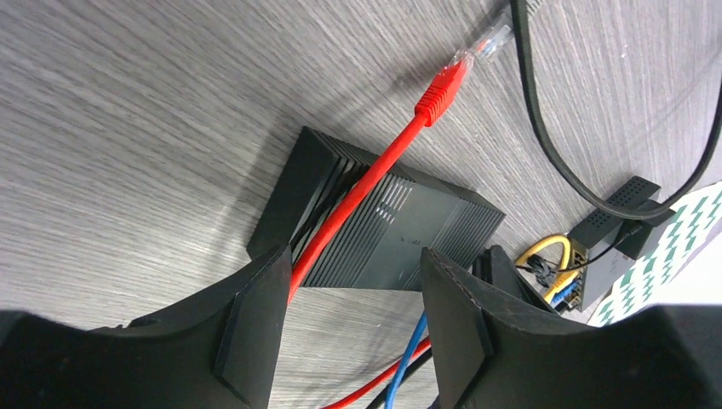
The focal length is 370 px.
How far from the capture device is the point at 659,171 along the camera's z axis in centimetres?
40.6

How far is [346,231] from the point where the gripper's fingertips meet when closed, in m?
0.012

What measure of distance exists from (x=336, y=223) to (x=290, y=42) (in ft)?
0.230

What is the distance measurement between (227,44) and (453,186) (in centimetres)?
14.0

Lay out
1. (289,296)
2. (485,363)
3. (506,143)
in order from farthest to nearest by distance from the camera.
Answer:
(506,143)
(289,296)
(485,363)

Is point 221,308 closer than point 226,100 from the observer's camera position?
Yes

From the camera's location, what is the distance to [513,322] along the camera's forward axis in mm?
68

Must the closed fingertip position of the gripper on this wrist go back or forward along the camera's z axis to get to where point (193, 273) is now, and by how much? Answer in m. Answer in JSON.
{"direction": "forward", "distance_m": 0.019}

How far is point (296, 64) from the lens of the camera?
0.464 ft

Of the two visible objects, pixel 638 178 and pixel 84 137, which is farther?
pixel 638 178

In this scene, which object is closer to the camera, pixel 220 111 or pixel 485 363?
pixel 485 363

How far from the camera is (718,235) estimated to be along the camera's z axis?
806mm

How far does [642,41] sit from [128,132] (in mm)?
317

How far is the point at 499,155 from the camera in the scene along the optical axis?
0.239 metres

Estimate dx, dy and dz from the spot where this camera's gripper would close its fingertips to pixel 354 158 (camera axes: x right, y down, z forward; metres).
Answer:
(0.001, -0.037, 0.001)

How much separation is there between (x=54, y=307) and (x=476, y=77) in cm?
21.6

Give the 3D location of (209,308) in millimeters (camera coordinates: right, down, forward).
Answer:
(-33, 23, 80)

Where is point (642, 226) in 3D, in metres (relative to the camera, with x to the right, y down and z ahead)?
(0.266, 0.020, 0.343)

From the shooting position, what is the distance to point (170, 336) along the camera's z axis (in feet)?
0.177

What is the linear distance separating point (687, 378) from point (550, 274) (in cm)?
35.8

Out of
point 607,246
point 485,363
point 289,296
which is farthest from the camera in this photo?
point 607,246

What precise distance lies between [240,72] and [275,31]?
19 millimetres

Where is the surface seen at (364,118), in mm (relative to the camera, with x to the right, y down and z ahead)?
(2, -40, 171)

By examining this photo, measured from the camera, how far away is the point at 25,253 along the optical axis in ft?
0.420

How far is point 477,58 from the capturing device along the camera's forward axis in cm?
18.2

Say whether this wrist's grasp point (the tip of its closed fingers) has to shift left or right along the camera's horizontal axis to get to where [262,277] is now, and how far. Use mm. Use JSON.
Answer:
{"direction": "left", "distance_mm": 25}

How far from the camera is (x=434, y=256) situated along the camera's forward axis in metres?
0.123
